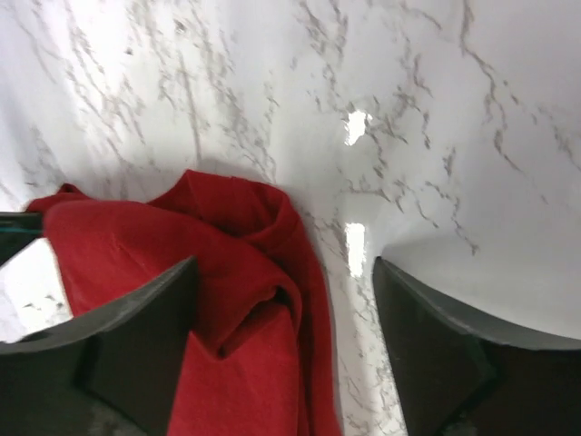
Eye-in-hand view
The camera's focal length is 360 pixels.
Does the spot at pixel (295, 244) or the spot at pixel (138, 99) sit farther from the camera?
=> spot at pixel (138, 99)
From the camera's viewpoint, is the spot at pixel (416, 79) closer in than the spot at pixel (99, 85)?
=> Yes
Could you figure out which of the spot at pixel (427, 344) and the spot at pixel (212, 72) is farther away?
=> spot at pixel (212, 72)
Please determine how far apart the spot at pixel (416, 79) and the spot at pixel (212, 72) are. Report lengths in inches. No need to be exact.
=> 3
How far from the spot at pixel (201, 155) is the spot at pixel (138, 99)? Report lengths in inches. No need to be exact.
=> 2
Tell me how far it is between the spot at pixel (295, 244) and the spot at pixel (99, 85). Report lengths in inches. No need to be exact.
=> 6
